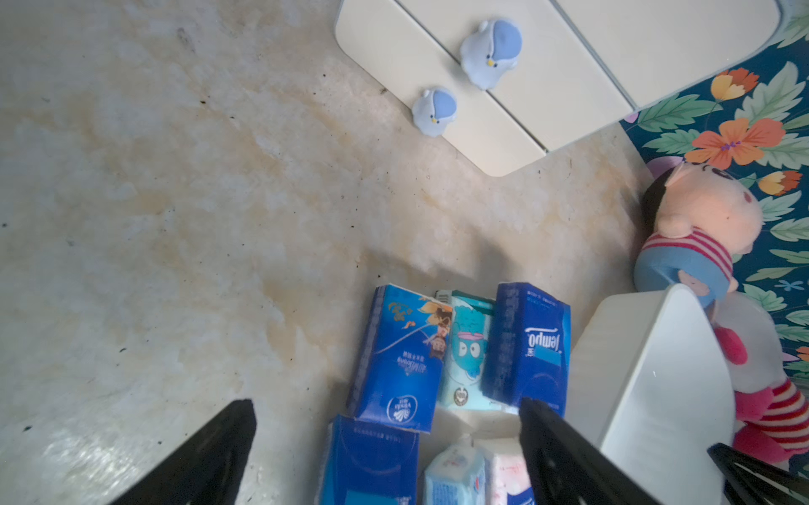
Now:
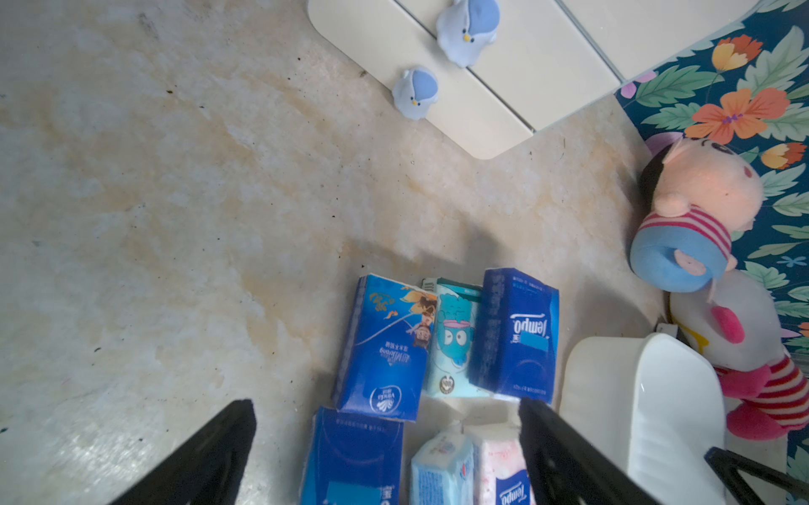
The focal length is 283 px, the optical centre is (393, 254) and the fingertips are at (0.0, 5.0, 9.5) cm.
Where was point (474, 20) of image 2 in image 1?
[498, 47]
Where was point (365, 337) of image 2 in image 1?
[383, 346]
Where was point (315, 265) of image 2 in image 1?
[334, 274]
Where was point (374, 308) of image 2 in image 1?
[392, 317]
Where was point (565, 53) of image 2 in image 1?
[582, 80]
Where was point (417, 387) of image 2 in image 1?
[432, 398]
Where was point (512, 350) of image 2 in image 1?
[526, 363]
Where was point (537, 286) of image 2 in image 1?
[549, 301]
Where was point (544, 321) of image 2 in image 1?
[557, 336]
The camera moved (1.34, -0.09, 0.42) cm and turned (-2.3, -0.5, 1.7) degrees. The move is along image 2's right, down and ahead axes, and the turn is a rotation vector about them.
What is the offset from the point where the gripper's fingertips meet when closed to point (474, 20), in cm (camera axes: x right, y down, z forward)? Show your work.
In image 1: (498, 47)
Lens distortion: small
Without the rotation = (498, 47) rotated by (2.3, 0.5, -1.7) degrees = (498, 25)
Shift in x = 498 - 474 = 24 px
Pixels from centre = 498 - 393 = 105 px
Depth = (focal length · move right - pixels from centre · move ahead) / shift = (283 · 1.34 - 105 · 0.42) / 24 = (379.22 - 44.1) / 24 = 335.12 / 24 = 14.0 cm
Right of the camera ≈ 4.1 cm
Down from the camera ≈ -10.9 cm
Offset = (right, down, depth) - fingertips = (4.1, -10.9, 14.0) - (0.0, 5.0, 9.5) = (4.1, -15.9, 4.5) cm
Between the fingers? no
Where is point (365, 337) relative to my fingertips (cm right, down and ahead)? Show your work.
In image 1: (383, 346)
Lens distortion: small
Without the rotation = (383, 346) rotated by (2.3, 0.5, -1.7) degrees = (388, 334)
Shift in x = 388 - 365 = 23 px
Pixels from centre = 388 - 393 = -5 px
Depth = (focal length · move right - pixels from centre · move ahead) / shift = (283 · 1.34 - (-5) · 0.42) / 23 = (379.22 - (-2.1)) / 23 = 381.32 / 23 = 16.6 cm
Right of the camera ≈ -1.6 cm
Down from the camera ≈ 4.6 cm
Offset = (right, down, depth) - fingertips = (-1.6, 4.6, 16.6) - (0.0, 5.0, 9.5) = (-1.6, -0.4, 7.1) cm
Between the fingers? no
